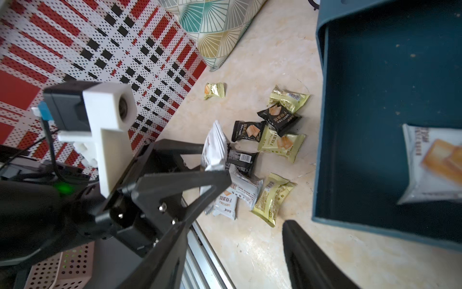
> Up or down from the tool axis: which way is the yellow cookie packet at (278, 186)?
Down.
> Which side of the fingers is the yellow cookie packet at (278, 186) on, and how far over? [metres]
Right: 0.080 metres.
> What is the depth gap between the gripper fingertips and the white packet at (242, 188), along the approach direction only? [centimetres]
17.9 centimetres.
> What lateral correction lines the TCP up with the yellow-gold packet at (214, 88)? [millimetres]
Left: 58 millimetres.
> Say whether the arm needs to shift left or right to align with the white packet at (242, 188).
Right.
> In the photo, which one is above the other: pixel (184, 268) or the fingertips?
The fingertips.
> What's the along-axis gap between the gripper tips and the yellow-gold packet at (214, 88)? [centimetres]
44.0 centimetres.
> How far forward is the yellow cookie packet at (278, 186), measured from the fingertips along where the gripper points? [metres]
0.162 metres.
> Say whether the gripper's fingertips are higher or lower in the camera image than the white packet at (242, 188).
Lower.
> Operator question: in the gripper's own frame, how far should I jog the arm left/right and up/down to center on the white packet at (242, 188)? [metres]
Right: 0.019 metres and down: 0.124 metres.
